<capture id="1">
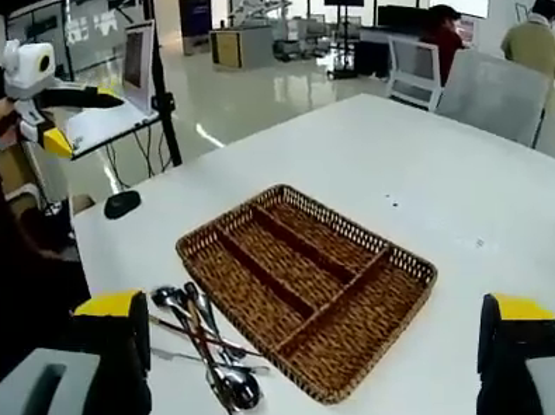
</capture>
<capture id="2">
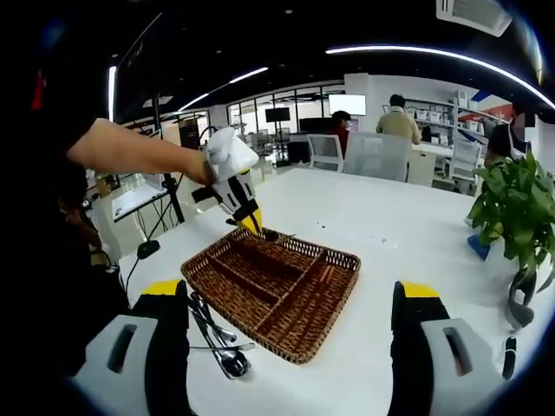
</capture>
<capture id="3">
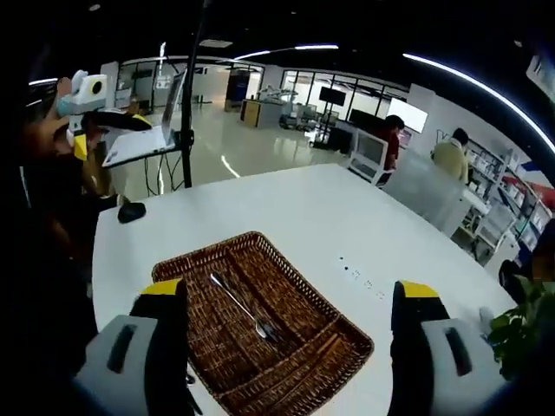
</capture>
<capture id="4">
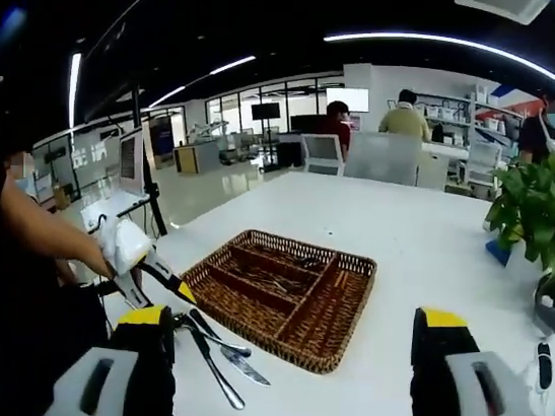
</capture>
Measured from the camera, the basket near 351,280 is 0.43 m away.
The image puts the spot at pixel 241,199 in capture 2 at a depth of 0.34 m.
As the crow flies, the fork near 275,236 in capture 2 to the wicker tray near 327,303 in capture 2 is 0.24 m.
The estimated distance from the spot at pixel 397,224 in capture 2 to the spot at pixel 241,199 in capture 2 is 0.55 m.
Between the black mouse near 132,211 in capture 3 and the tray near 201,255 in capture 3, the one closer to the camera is the tray.
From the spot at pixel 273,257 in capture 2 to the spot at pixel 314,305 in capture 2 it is 0.15 m.
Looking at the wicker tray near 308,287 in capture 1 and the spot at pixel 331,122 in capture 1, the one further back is the spot at pixel 331,122 in capture 1.
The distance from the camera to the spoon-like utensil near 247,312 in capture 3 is 0.29 m.
